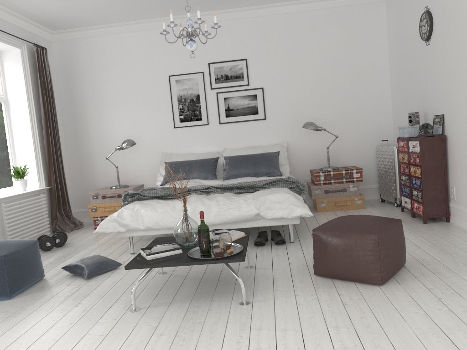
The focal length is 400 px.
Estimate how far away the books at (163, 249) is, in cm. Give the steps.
Edges: (141, 252), (178, 245)
True size ≈ 27.2 cm
Apparent size = sqrt((178 - 141)^2 + (252 - 245)^2) = 38 px
Distance from the camera = focal length * true size / apparent size = 400 * 27.2 / 38 = 286.3 cm
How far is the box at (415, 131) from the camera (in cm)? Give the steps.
Edges: (398, 132), (433, 129)
True size ≈ 41.3 cm
Apparent size = sqrt((433 - 398)^2 + (132 - 129)^2) = 35 px
Distance from the camera = focal length * true size / apparent size = 400 * 41.3 / 35 = 472.0 cm
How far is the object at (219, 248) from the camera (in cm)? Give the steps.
Edges: (218, 239), (218, 257)
True size ≈ 12.4 cm
Apparent size = 257 - 239 = 18 px
Distance from the camera = focal length * true size / apparent size = 400 * 12.4 / 18 = 275.6 cm
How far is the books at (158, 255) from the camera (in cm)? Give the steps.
Edges: (140, 253), (182, 252)
True size ≈ 30.7 cm
Apparent size = sqrt((182 - 140)^2 + (253 - 252)^2) = 42 px
Distance from the camera = focal length * true size / apparent size = 400 * 30.7 / 42 = 292.4 cm
